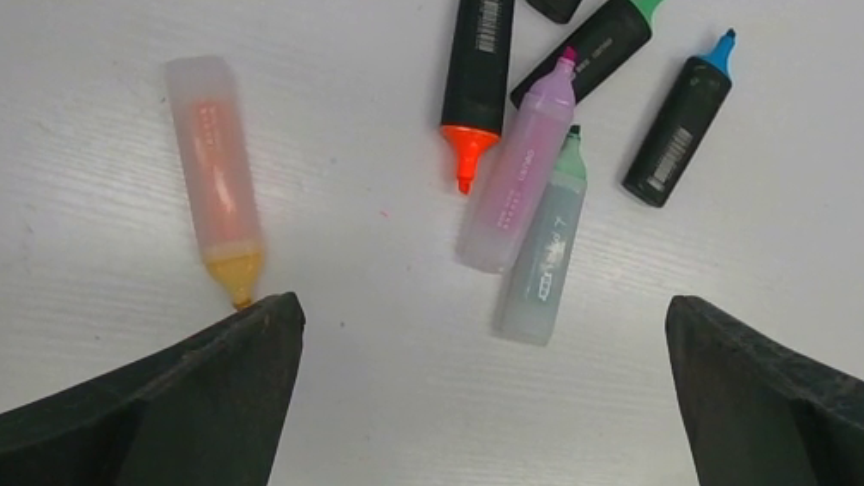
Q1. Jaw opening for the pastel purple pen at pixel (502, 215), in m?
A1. The pastel purple pen at pixel (502, 215): about 0.025 metres.

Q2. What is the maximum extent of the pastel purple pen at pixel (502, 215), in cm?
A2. It's about 10.4 centimetres long.

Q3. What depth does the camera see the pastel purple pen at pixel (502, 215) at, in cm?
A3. Maybe 29.1 centimetres.

